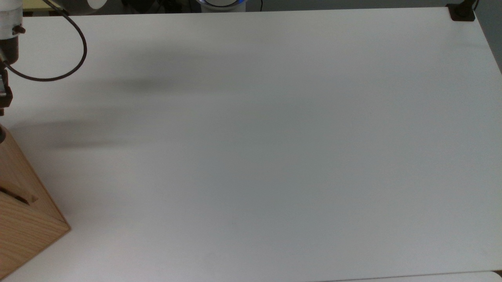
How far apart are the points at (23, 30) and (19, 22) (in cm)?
1.3
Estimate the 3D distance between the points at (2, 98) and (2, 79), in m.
0.033
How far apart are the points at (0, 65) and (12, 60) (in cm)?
2.0
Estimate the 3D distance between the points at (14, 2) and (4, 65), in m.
0.110
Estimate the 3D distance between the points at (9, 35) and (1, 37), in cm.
1.1
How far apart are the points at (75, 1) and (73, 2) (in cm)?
0.3
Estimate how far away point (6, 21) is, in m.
0.526
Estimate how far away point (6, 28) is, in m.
0.533
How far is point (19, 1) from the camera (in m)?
0.534
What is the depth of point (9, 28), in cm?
53.7
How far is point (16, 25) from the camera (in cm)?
54.7
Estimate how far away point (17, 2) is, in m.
0.528
